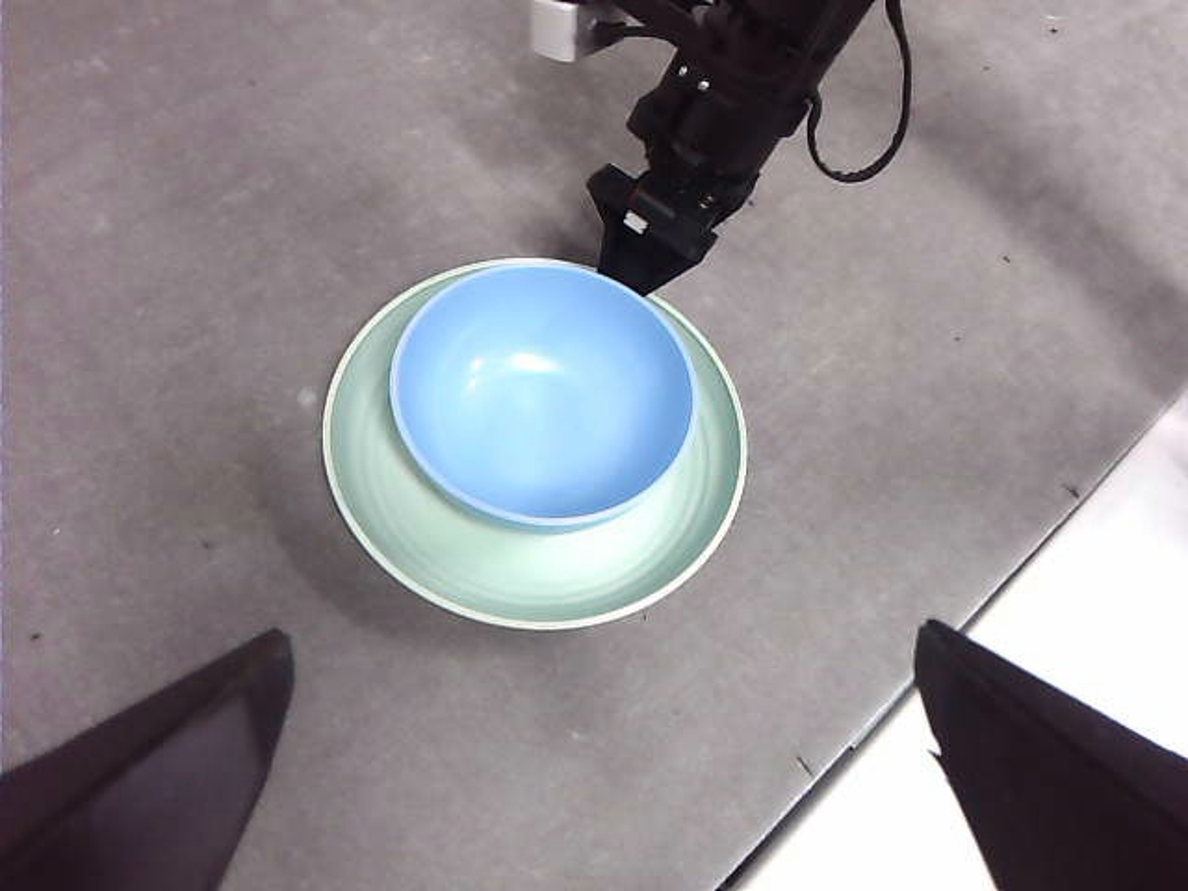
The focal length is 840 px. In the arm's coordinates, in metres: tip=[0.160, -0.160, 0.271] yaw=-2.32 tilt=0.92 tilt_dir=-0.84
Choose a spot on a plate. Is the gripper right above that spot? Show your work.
Plate: pixel (559, 578)
Going straight down, the gripper lands at: (540, 854)
Error right in the image ≈ 0.003 m
Error up in the image ≈ 0.107 m
Image right, in the arm's axes = (cos(yaw), sin(yaw)) = (cos(-2.32), sin(-2.32)) = (-0.681, -0.732)
Image up, in the arm's axes = (-sin(yaw), cos(yaw)) = (0.732, -0.681)
Move = error right × image right + error up × image up = 0.003 × (-0.681, -0.732) + 0.107 × (0.732, -0.681) = (0.076, -0.075) m
Target = tip + move = (0.160, -0.160) + (0.076, -0.075) = (0.236, -0.235) m
Length of the move = √(0.076² + (-0.075)²) = 0.107 m
Lined up (within 0.02 m)? 0.107 ≥ 0.02, so no
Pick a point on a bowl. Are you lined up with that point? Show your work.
Bowl: pixel (541, 390)
Going straight down, the gripper lands at: (540, 854)
Error right in the image ≈ -0.009 m
Error up in the image ≈ 0.210 m
Image right, in the arm's axes = (cos(yaw), sin(yaw)) = (cos(-2.32), sin(-2.32)) = (-0.681, -0.732)
Image up, in the arm's axes = (-sin(yaw), cos(yaw)) = (0.732, -0.681)
Move = error right × image right + error up × image up = -0.009 × (-0.681, -0.732) + 0.210 × (0.732, -0.681) = (0.160, -0.136) m
Target = tip + move = (0.160, -0.160) + (0.160, -0.136) = (0.320, -0.296) m
Length of the move = √(0.160² + (-0.136)²) = 0.210 m
Lined up (within 0.02 m)? 0.210 ≥ 0.02, so no
